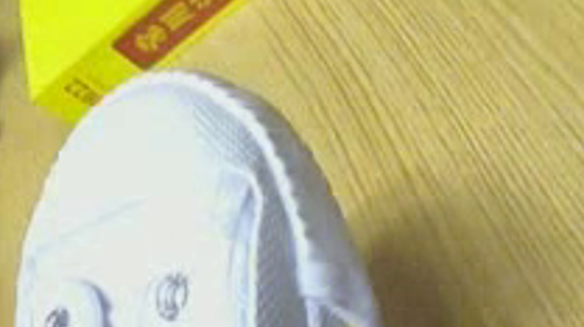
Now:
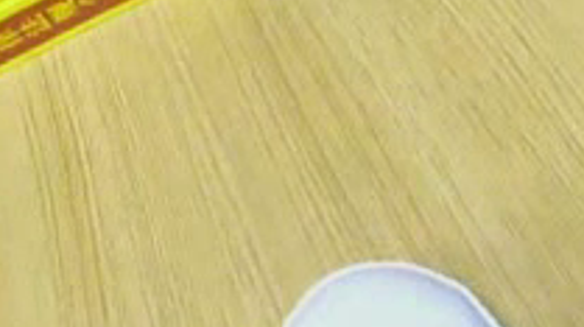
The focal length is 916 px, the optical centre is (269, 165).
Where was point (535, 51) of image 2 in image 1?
out of view
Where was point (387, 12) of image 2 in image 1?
out of view
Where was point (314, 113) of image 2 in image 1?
out of view
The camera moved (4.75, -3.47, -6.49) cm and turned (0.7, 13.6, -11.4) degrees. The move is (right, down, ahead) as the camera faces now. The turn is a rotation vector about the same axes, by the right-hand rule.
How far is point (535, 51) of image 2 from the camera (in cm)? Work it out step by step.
Same point in image 1: out of view, so can't triangulate
Depth ≈ 38.1 cm
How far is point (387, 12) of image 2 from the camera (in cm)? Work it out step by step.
Same point in image 1: out of view, so can't triangulate
Depth ≈ 42.6 cm
